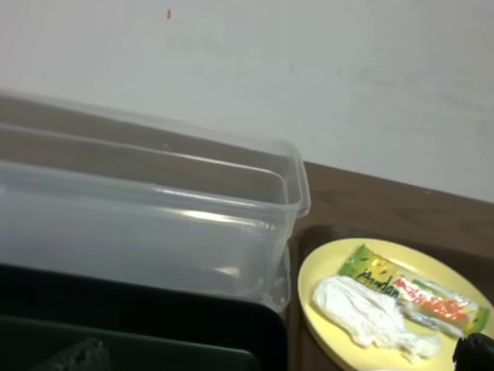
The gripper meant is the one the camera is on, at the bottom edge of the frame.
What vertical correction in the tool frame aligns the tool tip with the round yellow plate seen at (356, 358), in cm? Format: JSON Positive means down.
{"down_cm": 15.6}
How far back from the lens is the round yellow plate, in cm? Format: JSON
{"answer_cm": 30.0}
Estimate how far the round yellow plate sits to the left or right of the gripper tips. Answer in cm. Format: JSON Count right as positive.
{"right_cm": 5.9}
